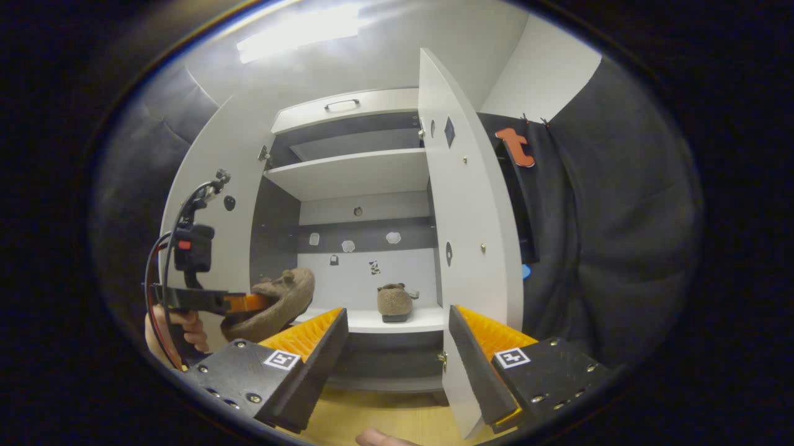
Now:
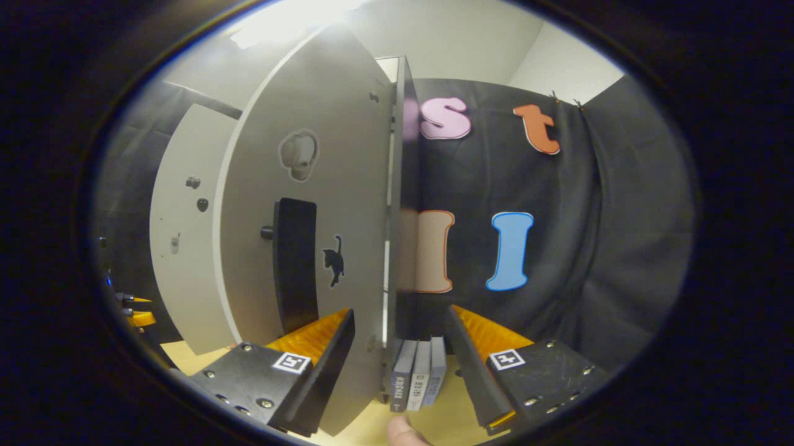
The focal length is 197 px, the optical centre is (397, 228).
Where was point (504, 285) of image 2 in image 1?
hidden
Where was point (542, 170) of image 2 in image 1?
[524, 180]
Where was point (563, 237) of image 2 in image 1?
[551, 230]
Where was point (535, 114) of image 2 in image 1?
[512, 136]
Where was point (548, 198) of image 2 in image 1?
[533, 202]
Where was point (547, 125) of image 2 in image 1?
[522, 144]
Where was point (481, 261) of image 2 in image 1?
hidden
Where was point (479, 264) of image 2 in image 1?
hidden
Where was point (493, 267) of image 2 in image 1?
hidden
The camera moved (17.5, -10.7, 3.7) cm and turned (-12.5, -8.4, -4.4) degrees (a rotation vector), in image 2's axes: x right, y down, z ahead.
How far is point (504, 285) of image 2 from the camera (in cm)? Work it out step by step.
In image 1: hidden, so can't triangulate
Estimated depth ≈ 59.9 cm
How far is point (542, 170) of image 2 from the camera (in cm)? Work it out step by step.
In image 1: (524, 180)
Lens distortion: too large to triangulate
Estimated depth ≈ 54.5 cm
